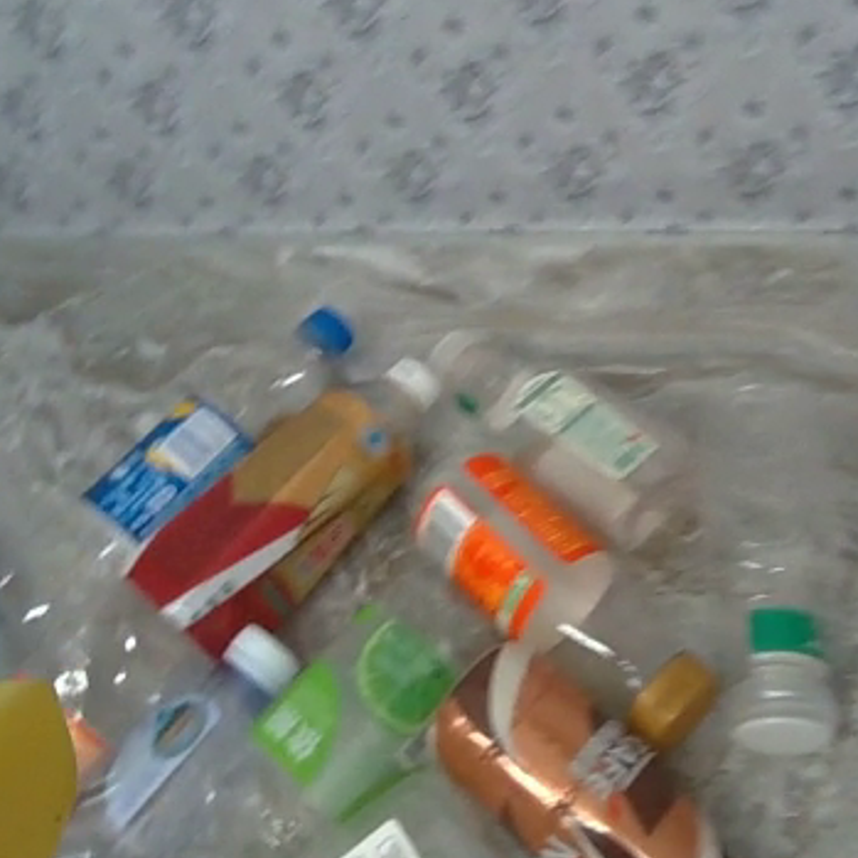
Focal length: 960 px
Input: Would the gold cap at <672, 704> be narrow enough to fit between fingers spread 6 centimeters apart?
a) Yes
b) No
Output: a
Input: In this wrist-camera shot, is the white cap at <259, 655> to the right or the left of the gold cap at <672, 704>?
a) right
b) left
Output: b
